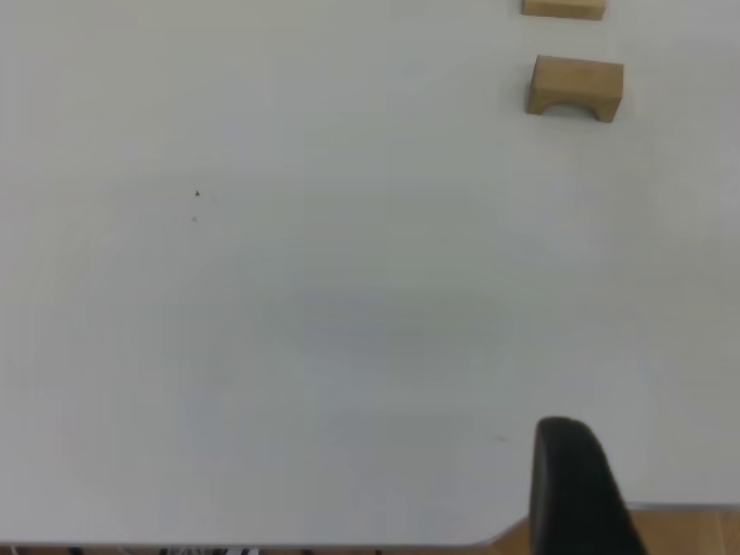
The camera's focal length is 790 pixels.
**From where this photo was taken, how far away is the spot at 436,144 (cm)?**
58.2 cm.

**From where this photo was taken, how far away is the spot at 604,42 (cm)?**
62.2 cm.

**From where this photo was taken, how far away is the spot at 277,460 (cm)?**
48.0 cm.

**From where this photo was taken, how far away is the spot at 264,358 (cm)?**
51.0 cm.

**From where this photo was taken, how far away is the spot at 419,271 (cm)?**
53.5 cm.

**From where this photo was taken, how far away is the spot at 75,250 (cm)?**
55.2 cm.

